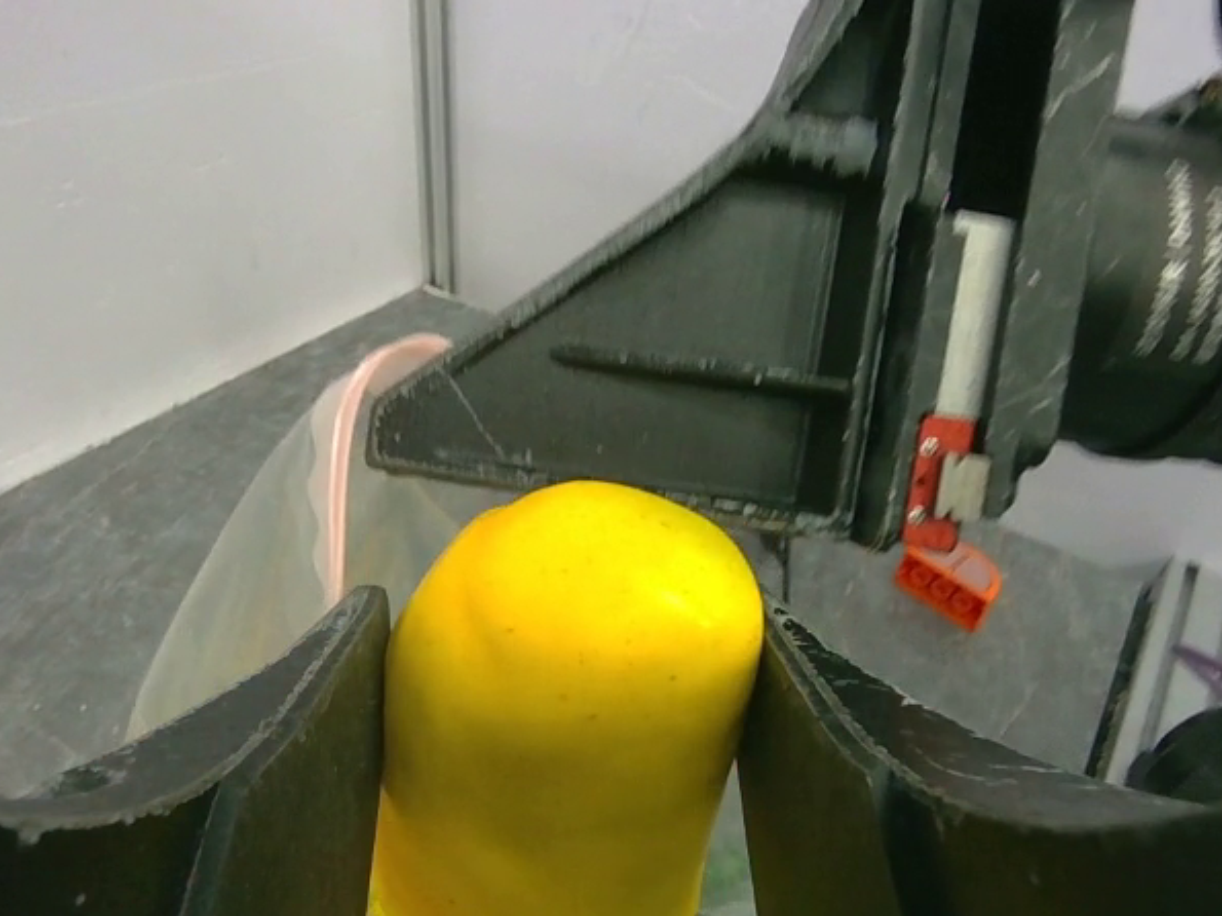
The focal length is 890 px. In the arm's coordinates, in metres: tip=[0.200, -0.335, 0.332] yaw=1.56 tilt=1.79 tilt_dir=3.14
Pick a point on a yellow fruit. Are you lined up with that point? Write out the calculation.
Yellow fruit: at (578, 635)
Where the gripper would land if lowered straight down: (565, 605)
Offset right in the picture ≈ 0.001 m
Offset up in the picture ≈ -0.029 m
Picture right, in the arm's axes = (cos(yaw), sin(yaw)) = (cos(1.56), sin(1.56)) = (0.011, 1.000)
Picture up, in the arm's axes = (-sin(yaw), cos(yaw)) = (-1.000, 0.011)
Move = offset right * picture right + offset up * picture up = 0.001 * (0.011, 1.000) + (-0.029) * (-1.000, 0.011) = (0.029, 0.001) m
Goal = tip + move = (0.200, -0.335) + (0.029, 0.001) = (0.229, -0.334) m
Length of the move = sqrt(0.029^2 + 0.001^2) = 0.029 m
Lined up (within 0.02 m)? 0.029 >= 0.02, so no
